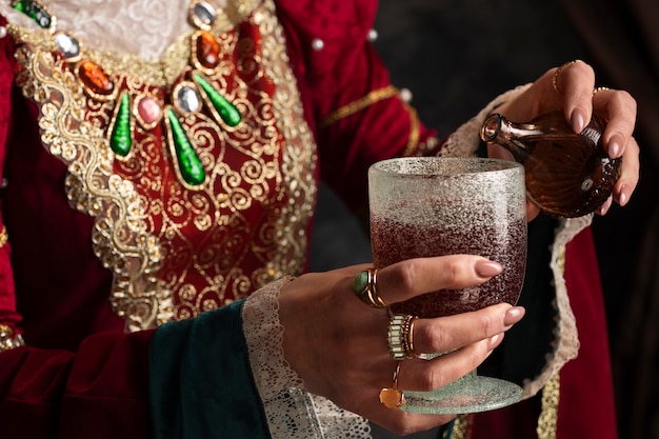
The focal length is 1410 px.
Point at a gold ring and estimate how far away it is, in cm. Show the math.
Location: (393, 393)
Opposite edges: (391, 407), (398, 361)
Size in the image = √((398 − 391)² + (407 − 361)²) = 47 px
True size ≈ 2.7 cm
Distance = focal length × true size / size in the image = 1410 × 2.7 / 47 = 81.0 cm
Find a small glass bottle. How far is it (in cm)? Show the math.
Location: (558, 161)
Opposite edges: (488, 116), (610, 195)
Size in the image = √((610 − 488)² + (195 − 116)²) = 145 px
True size ≈ 8.9 cm
Distance = focal length × true size / size in the image = 1410 × 8.9 / 145 = 86.5 cm
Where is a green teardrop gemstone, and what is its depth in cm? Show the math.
Location: (185, 153)
Opposite edges: (168, 108), (197, 184)
Size in the image = √((197 − 168)² + (184 − 108)²) = 81 px
True size ≈ 6.1 cm
Distance = focal length × true size / size in the image = 1410 × 6.1 / 81 = 106.2 cm
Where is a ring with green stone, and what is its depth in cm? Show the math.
Location: (367, 287)
Opposite edges: (361, 272), (376, 306)
Size in the image = √((376 − 361)² + (306 − 272)²) = 37 px
True size ≈ 2.1 cm
Distance = focal length × true size / size in the image = 1410 × 2.1 / 37 = 80.0 cm
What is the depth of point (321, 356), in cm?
82.0
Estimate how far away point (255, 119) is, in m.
1.106
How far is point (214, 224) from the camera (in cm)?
106.5
